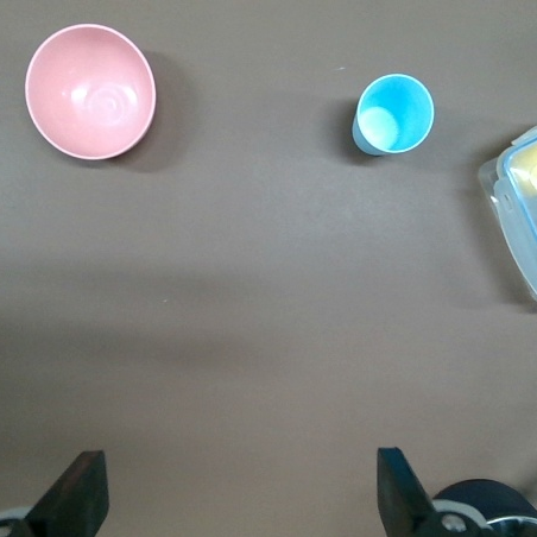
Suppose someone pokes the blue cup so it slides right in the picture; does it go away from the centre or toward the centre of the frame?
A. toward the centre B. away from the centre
B
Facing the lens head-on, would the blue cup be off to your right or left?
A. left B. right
A
